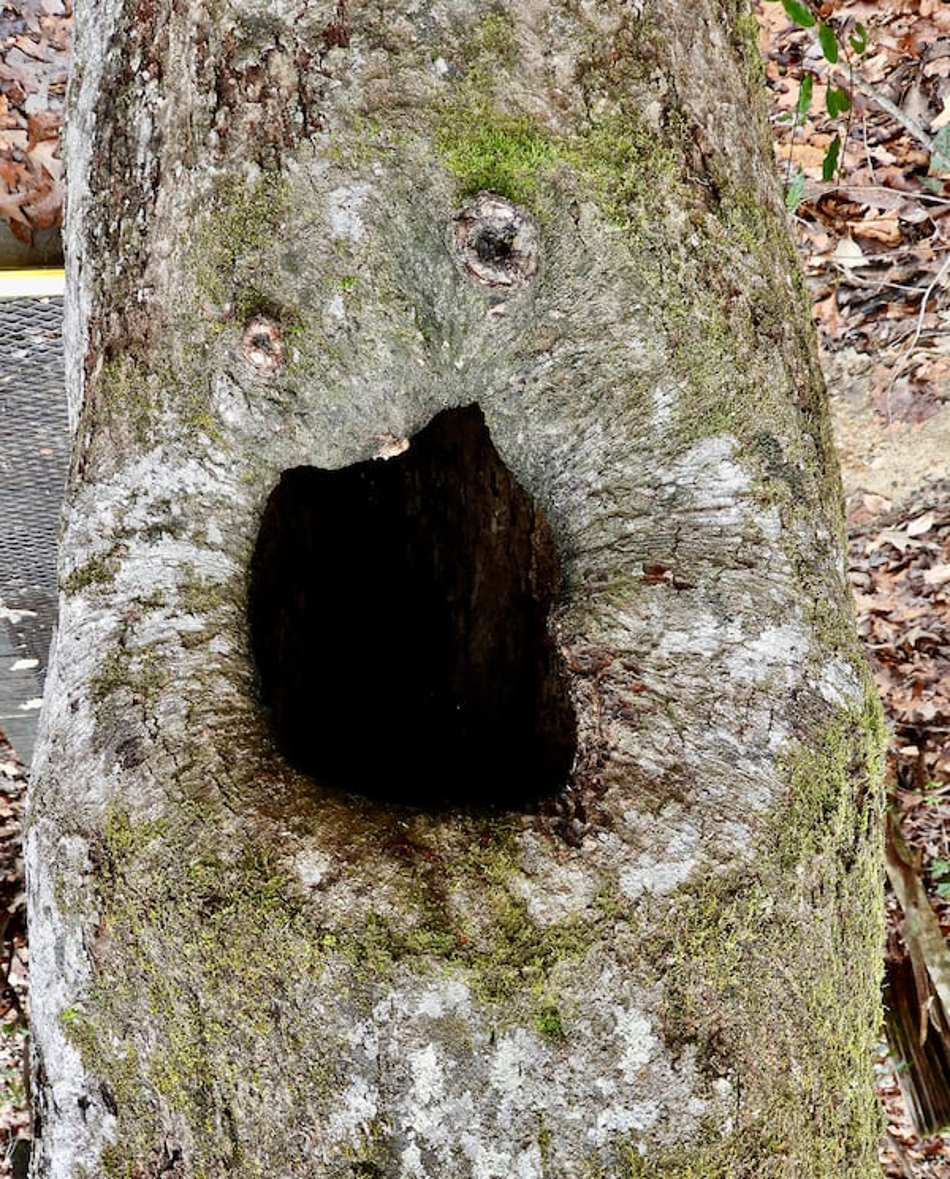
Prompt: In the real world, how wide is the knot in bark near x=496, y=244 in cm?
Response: Roughly 4.8cm.

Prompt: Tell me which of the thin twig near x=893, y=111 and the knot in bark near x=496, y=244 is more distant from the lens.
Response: Looks like the thin twig.

